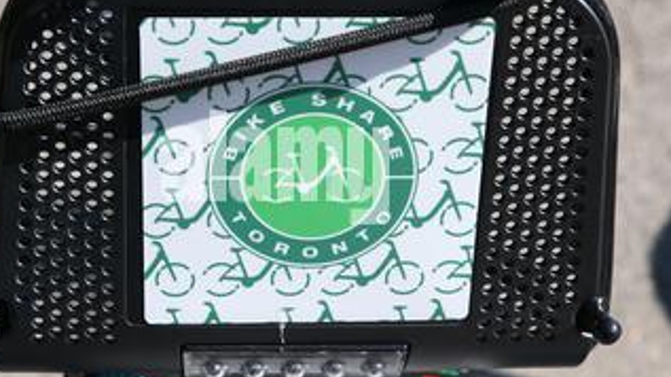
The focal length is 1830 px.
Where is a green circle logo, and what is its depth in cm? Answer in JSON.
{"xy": [312, 174], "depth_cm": 101.0}
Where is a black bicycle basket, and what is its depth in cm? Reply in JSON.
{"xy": [297, 157], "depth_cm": 100.8}
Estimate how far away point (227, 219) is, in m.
1.027
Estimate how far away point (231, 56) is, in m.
0.988
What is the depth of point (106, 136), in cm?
100.9
